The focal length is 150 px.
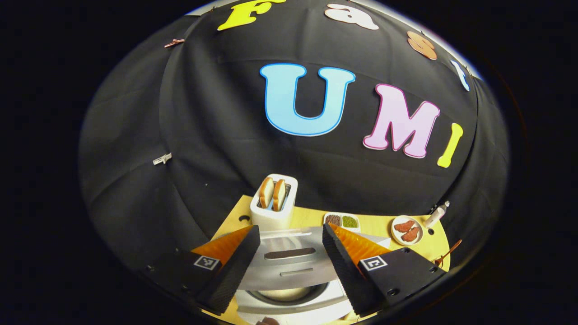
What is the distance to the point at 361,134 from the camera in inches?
18.55

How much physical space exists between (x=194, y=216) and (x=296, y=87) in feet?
3.028

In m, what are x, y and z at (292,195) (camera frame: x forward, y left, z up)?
(0.499, -0.013, -0.117)

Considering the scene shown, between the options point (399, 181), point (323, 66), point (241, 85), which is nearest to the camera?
point (323, 66)

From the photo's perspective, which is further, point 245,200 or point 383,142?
point 245,200

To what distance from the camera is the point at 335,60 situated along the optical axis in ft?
1.116

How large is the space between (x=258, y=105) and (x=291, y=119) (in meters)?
0.135

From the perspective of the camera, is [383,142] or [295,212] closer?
[383,142]

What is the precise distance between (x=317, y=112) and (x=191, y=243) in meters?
1.099

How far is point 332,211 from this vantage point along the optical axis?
27.10 inches

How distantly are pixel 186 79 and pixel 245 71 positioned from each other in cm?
29.9

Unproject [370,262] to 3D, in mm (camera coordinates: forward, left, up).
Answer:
(62, -52, -70)

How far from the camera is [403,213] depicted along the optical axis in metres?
0.596

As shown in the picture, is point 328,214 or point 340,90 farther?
point 328,214

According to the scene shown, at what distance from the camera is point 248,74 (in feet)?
1.328

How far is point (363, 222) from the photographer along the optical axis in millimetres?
554

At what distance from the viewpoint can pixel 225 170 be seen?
25.00 inches

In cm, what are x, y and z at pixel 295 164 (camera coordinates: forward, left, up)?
(58.3, -2.9, 0.9)

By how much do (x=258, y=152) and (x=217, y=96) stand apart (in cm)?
31.5

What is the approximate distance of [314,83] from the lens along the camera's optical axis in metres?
0.401

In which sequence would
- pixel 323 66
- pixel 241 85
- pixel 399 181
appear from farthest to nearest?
pixel 399 181, pixel 241 85, pixel 323 66

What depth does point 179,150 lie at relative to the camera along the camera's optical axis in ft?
1.814

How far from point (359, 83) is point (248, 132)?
0.460 meters
